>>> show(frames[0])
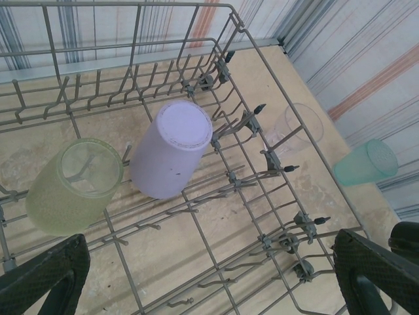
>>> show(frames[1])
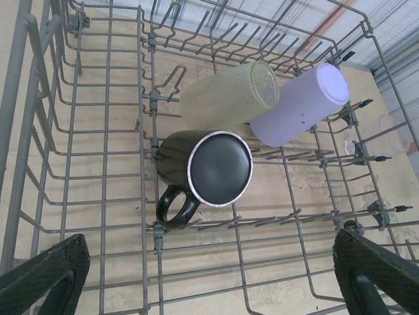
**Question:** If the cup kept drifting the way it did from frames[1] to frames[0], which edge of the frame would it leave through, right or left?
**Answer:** Left

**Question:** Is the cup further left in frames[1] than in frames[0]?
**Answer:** No

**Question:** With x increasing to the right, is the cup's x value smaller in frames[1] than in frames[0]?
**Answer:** No

